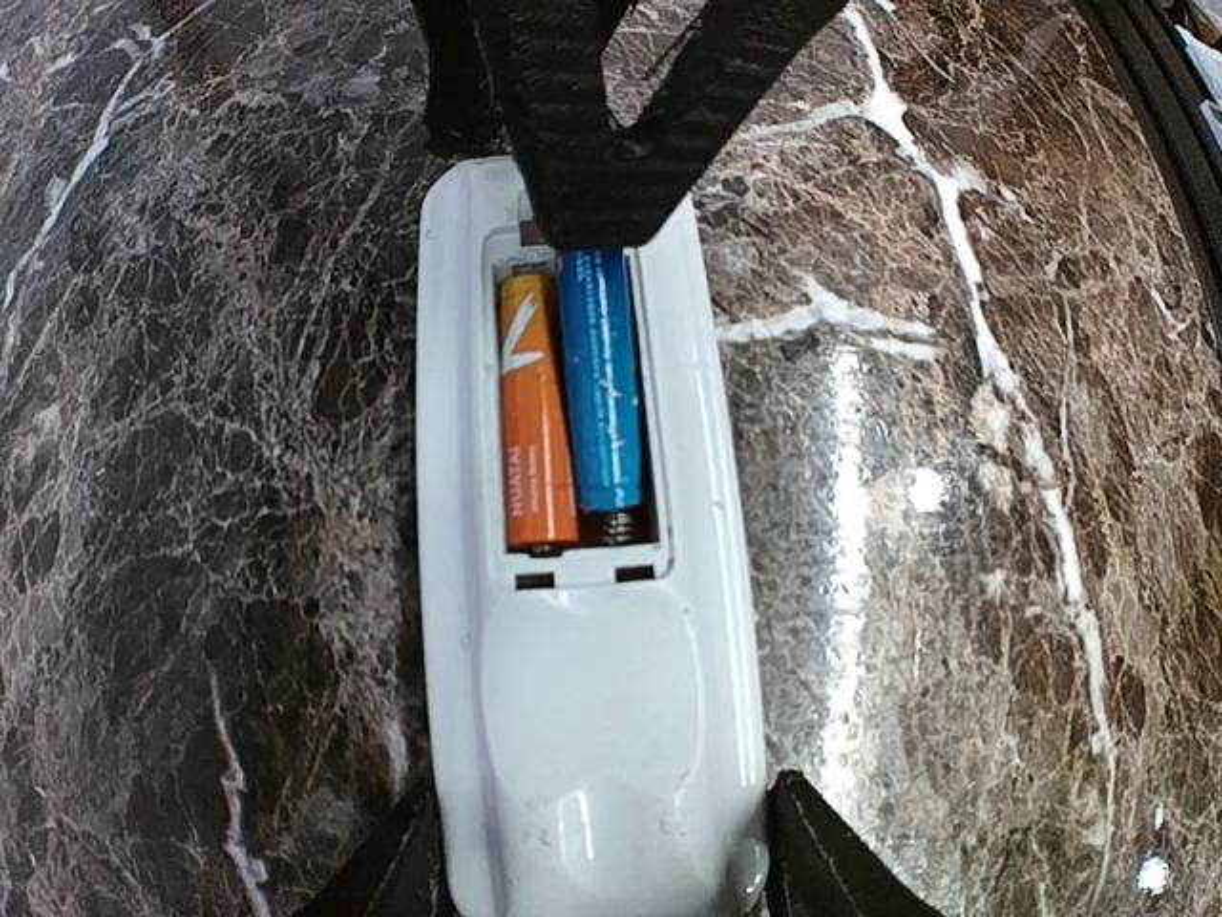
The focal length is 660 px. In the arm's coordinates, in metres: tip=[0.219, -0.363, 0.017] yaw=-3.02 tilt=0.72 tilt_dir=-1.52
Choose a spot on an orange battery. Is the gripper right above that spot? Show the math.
Orange battery: at (537, 419)
Where the gripper would land: (610, 808)
Error right in the image: about -0.010 m
Error up in the image: about 0.058 m
Image right, in the arm's axes = (cos(yaw), sin(yaw)) = (cos(-3.02), sin(-3.02)) = (-0.993, -0.121)
Image up, in the arm's axes = (-sin(yaw), cos(yaw)) = (0.121, -0.993)
Move = error right * image right + error up * image up = -0.010 * (-0.993, -0.121) + 0.058 * (0.121, -0.993) = (0.017, -0.056) m
Target = tip + move = (0.219, -0.363) + (0.017, -0.056) = (0.236, -0.419) m
Length of the move = sqrt(0.017^2 + (-0.056)^2) = 0.059 m
Lined up (within 0.02 m)? 0.059 >= 0.02, so no
